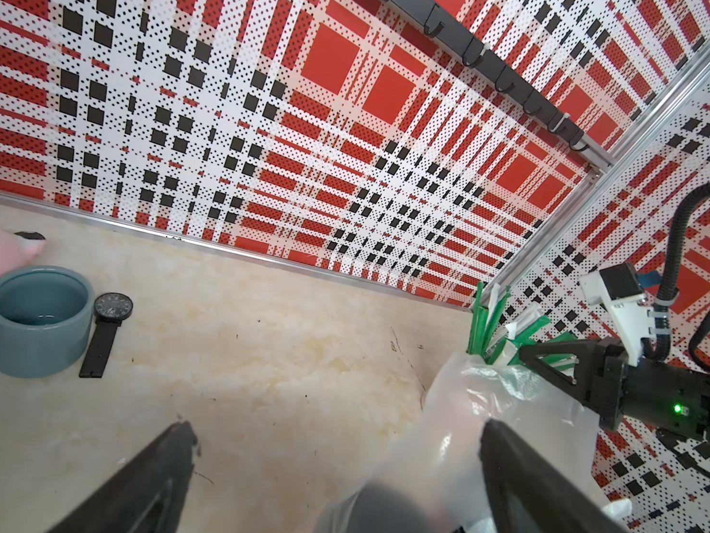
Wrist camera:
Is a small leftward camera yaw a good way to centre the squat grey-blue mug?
yes
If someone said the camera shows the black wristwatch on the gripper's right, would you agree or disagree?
disagree
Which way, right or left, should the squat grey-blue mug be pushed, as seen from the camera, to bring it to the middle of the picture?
right
